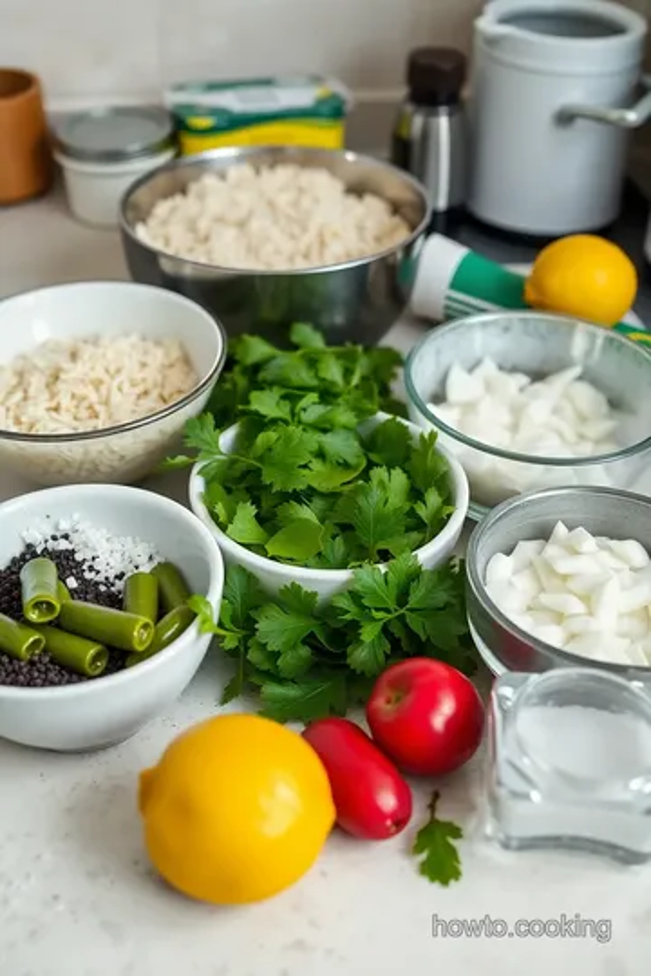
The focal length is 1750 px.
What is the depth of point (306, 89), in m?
1.227
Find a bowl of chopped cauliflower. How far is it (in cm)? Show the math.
Position in the image: (281, 237)
Edges: (122, 219), (415, 252)
Size in the image = √((415 - 122)² + (252 - 219)²) = 295 px
Actual size ≈ 18.0 cm
Distance = focal length × actual size / size in the image = 1750 × 18.0 / 295 = 106.8 cm
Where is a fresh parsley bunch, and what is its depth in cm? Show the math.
Position in the image: (335, 633)
Edges: (226, 651), (462, 611)
Size in the image = √((462 - 226)² + (651 - 611)²) = 239 px
Actual size ≈ 11.3 cm
Distance = focal length × actual size / size in the image = 1750 × 11.3 / 239 = 82.7 cm
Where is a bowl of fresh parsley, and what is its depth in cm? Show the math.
Position in the image: (324, 526)
Edges: (295, 328), (353, 703)
Size in the image = √((353 - 295)² + (703 - 328)²) = 379 px
Actual size ≈ 18.6 cm
Distance = focal length × actual size / size in the image = 1750 × 18.6 / 379 = 85.9 cm
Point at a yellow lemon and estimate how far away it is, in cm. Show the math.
Position in the image: (235, 810)
Edges: (152, 863), (317, 756)
Size in the image = √((317 - 152)² + (863 - 756)²) = 197 px
Actual size ≈ 8.2 cm
Distance = focal length × actual size / size in the image = 1750 × 8.2 / 197 = 72.8 cm
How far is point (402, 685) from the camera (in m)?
0.789
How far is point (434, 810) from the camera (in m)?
0.786
